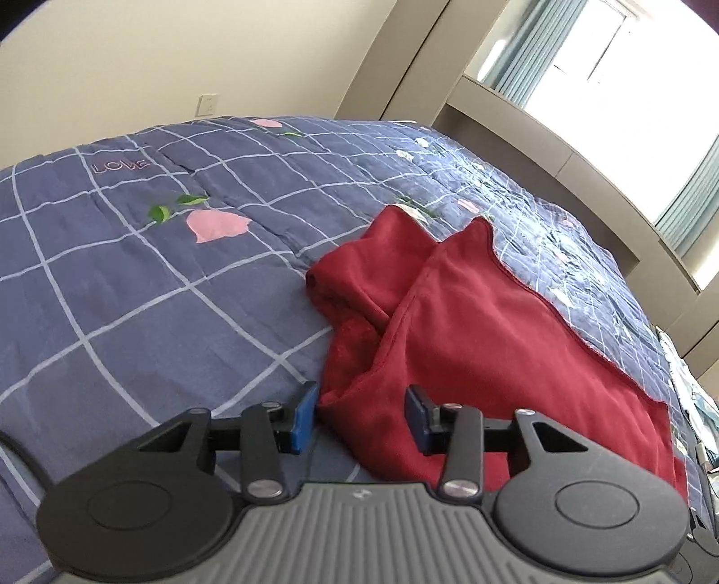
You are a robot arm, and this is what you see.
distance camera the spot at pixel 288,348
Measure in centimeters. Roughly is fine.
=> I'd say 17 centimeters.
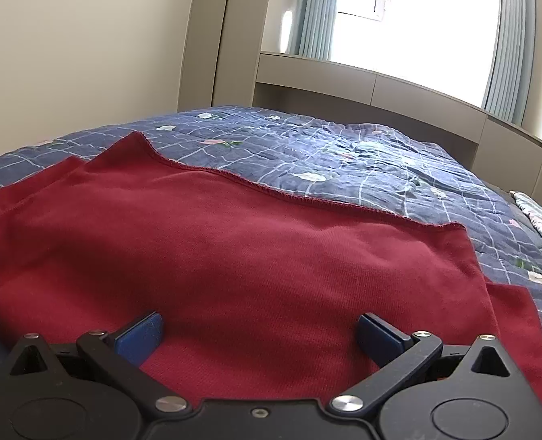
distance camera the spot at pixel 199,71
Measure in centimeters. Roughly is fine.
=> I'd say 175 centimeters.
